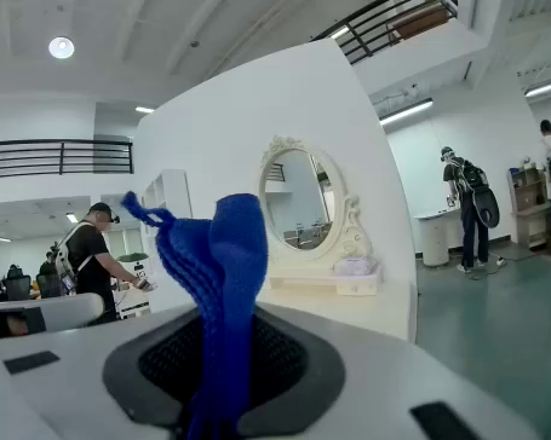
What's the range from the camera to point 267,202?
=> ~1.149 m
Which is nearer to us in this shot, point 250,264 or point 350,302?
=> point 250,264
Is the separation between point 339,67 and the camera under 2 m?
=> yes
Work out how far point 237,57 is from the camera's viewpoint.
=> ~3.701 m
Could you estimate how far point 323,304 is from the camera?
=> ~0.753 m
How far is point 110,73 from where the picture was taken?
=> ~2.516 m
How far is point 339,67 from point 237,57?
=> ~4.702 m
